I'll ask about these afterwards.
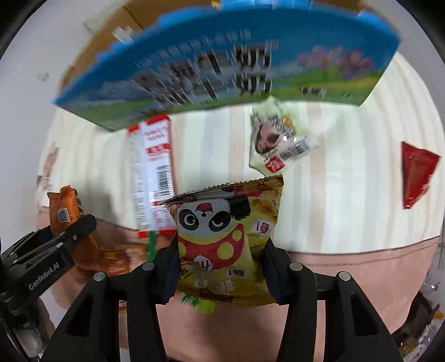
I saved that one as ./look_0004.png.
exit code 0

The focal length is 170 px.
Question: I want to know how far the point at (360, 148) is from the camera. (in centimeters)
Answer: Roughly 13.0 cm from the viewpoint.

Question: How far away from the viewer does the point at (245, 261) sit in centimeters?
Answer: The depth is 8.9 cm.

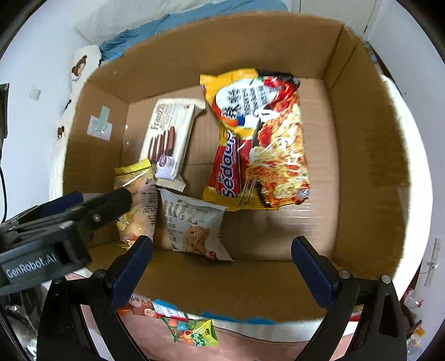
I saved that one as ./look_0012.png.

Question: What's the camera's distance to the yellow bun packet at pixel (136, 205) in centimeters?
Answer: Looks like 16.9 cm.

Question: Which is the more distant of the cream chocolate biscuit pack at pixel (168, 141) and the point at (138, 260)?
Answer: The cream chocolate biscuit pack at pixel (168, 141) is farther.

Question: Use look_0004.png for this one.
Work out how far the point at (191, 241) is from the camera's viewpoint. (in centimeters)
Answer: The point at (191, 241) sits about 9.0 cm away.

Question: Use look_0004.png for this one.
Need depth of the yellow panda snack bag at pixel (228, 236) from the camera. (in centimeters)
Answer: Depth: 8.7 cm.

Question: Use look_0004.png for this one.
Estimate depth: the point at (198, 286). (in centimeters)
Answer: About 9.8 cm from the camera.

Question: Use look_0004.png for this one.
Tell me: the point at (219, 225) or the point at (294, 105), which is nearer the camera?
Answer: Closer: the point at (219, 225)

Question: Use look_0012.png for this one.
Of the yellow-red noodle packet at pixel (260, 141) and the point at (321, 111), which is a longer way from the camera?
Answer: My answer is the point at (321, 111).

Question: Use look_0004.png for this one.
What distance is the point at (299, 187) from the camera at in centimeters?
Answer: Roughly 14.3 cm.

